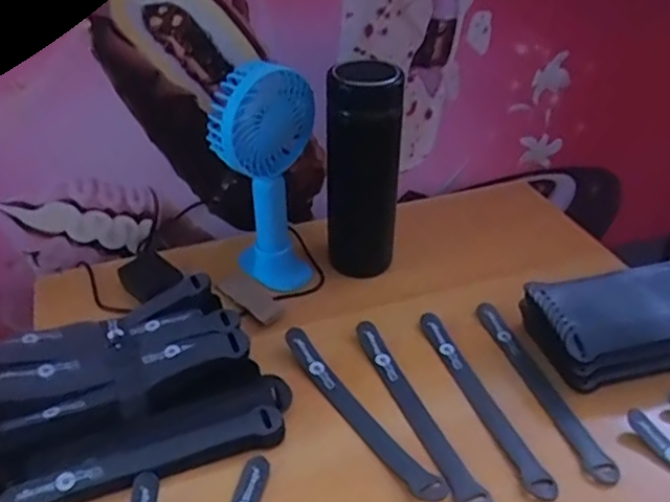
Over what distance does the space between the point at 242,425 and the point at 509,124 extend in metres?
0.633

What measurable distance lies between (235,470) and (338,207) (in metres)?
0.287

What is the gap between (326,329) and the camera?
59.9 centimetres

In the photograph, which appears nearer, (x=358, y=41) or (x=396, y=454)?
(x=396, y=454)

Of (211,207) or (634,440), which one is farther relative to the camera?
(211,207)

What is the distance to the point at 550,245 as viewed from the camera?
2.476 ft

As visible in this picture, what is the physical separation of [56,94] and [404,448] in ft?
1.619

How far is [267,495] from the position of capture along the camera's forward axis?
45.4 centimetres

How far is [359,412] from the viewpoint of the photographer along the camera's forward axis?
1.697ft

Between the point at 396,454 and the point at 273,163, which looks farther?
the point at 273,163

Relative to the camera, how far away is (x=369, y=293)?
0.667 meters

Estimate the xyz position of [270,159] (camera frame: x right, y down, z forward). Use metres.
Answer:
(-0.064, -0.091, 0.622)

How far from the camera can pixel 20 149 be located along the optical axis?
26.00 inches

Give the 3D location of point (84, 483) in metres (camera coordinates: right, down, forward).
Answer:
(-0.181, 0.168, 0.449)

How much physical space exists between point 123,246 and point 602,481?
56.3 centimetres

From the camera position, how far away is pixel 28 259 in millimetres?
720

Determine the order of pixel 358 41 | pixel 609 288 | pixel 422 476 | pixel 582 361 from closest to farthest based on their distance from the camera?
pixel 422 476 → pixel 582 361 → pixel 609 288 → pixel 358 41

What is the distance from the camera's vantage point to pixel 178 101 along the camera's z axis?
68.8 cm

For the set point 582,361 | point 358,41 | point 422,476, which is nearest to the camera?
point 422,476

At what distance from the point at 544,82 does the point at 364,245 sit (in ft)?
1.493

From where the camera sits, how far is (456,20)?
80.4 cm

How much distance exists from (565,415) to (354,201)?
28.5 cm

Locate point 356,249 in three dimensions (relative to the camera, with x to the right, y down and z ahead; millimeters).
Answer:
(23, -2, 665)
